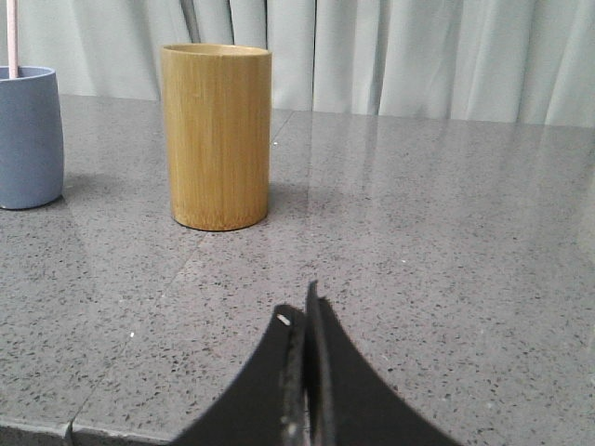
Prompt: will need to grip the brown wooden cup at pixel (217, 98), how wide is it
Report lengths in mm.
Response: 76 millimeters.

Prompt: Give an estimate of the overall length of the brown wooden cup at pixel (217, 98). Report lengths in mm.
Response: 150 millimeters.

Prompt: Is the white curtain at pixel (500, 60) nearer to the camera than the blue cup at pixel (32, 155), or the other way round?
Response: The blue cup.

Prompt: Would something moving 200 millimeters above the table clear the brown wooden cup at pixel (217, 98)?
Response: Yes.

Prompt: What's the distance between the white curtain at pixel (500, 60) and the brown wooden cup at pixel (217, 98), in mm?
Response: 536 millimeters.

